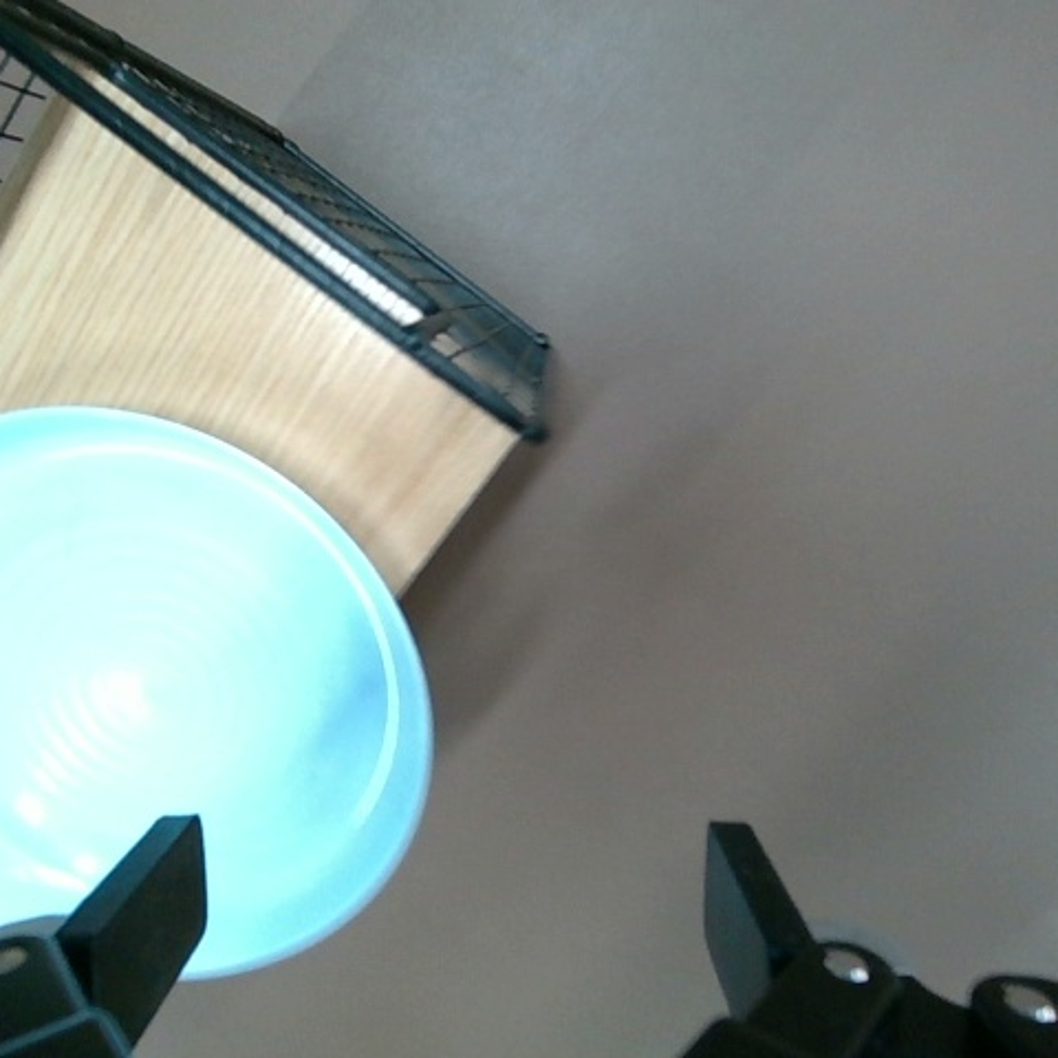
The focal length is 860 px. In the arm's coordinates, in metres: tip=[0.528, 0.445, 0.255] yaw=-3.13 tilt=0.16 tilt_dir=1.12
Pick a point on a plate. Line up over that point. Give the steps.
Plate: pixel (91, 627)
Where the gripper would land: (530, 520)
Offset right in the picture ~ -0.125 m
Offset up in the picture ~ 0.007 m (measured in the arm's xy plane; from this camera angle, the point appears below the landing spot)
Picture right, in the arm's axes = (cos(yaw), sin(yaw)) = (cos(-3.13), sin(-3.13)) = (-1.000, -0.012)
Picture up, in the arm's axes = (-sin(yaw), cos(yaw)) = (0.012, -1.000)
Move = offset right * picture right + offset up * picture up = -0.125 * (-1.000, -0.012) + 0.007 * (0.012, -1.000) = (0.125, -0.005) m
New position = tip + move = (0.528, 0.445) + (0.125, -0.005) = (0.653, 0.440) m
Distance to move = sqrt(0.125**2 + (-0.005)**2) = 0.125 m
Lined up to begin with (within 0.02 m)? 0.125 >= 0.02, so no
